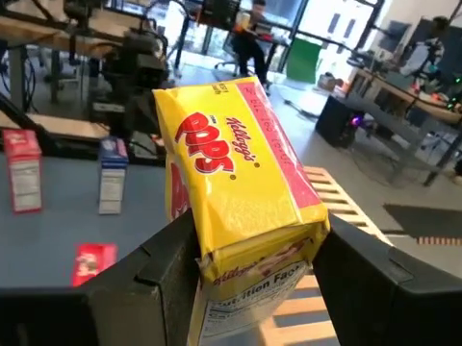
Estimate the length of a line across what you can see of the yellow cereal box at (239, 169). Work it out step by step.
Physical size ≈ 9.3 cm
Edge pixels: (225, 82), (265, 317)
Apparent size = √((265 − 225)² + (317 − 82)²) = 238 px
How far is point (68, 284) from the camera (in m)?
0.435
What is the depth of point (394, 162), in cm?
375.7
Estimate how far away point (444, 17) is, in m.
3.566
